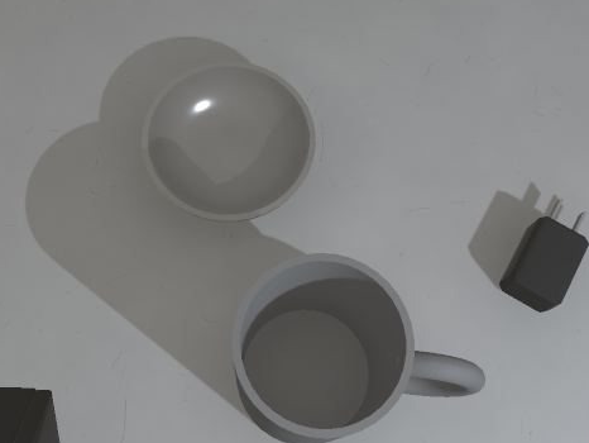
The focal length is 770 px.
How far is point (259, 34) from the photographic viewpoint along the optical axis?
424 millimetres

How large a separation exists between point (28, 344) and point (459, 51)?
274 mm

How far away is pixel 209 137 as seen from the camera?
39.9cm

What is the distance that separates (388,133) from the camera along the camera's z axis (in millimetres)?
410

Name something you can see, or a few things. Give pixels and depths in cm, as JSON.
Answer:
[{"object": "mug", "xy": [333, 351], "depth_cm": 37.0}, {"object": "charger", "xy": [545, 262], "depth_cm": 36.6}]

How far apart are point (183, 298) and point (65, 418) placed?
0.077 meters

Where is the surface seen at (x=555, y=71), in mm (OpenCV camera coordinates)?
(146, -84, 427)

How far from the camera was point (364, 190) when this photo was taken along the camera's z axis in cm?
39.9

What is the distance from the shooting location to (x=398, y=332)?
0.290 meters

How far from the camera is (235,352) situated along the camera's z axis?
274 millimetres

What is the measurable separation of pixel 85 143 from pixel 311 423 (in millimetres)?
182

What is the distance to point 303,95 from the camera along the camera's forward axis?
0.414 meters

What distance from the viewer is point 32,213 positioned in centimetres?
38.6

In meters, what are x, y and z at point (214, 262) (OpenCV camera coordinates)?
(-0.040, 0.020, 0.383)
